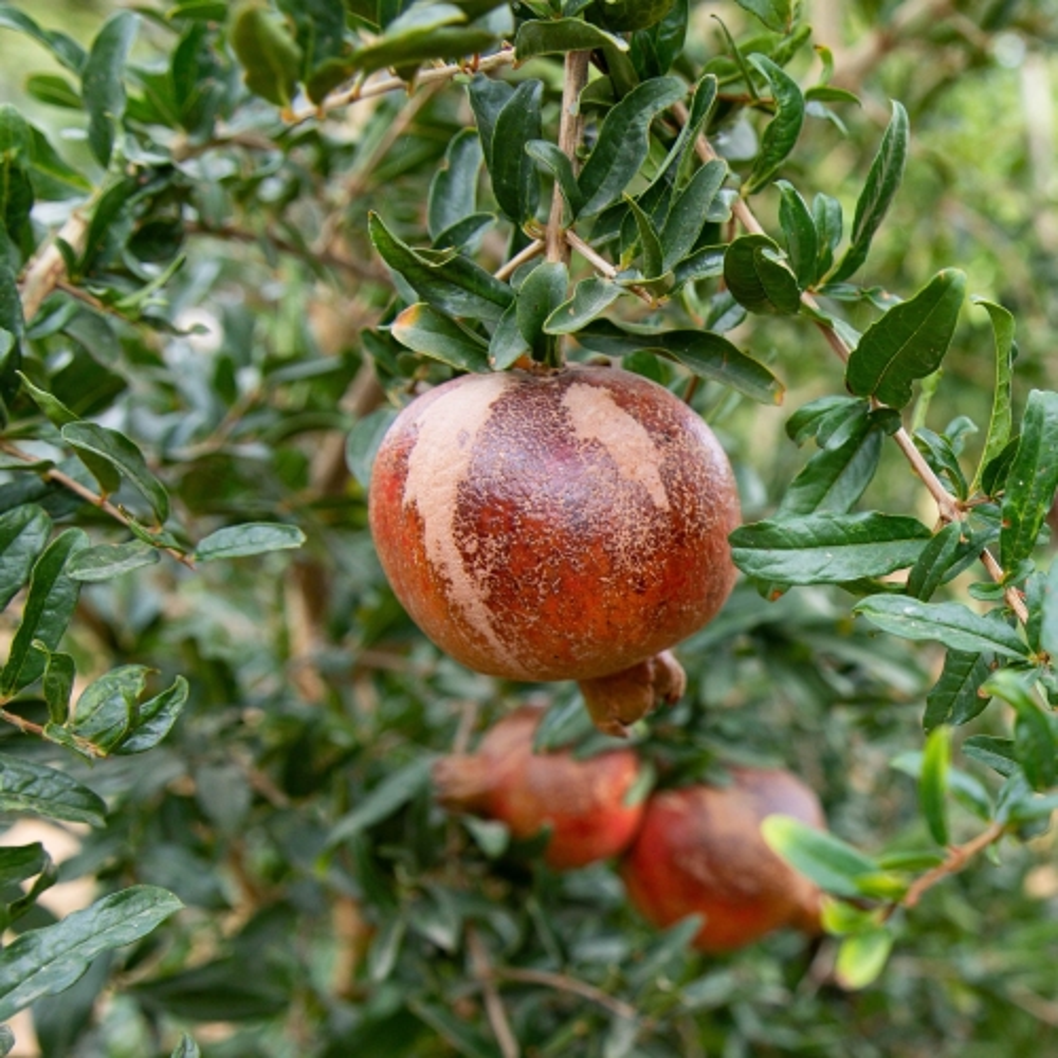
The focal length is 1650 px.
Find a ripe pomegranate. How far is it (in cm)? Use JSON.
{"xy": [557, 527], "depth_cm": 37.9}
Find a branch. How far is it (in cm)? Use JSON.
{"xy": [843, 354], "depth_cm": 39.6}
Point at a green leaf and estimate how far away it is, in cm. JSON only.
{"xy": [690, 356], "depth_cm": 40.2}
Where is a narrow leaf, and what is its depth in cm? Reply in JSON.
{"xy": [828, 546], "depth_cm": 37.8}
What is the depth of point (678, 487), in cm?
38.9
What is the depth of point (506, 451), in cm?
38.3
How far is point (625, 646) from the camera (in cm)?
38.8
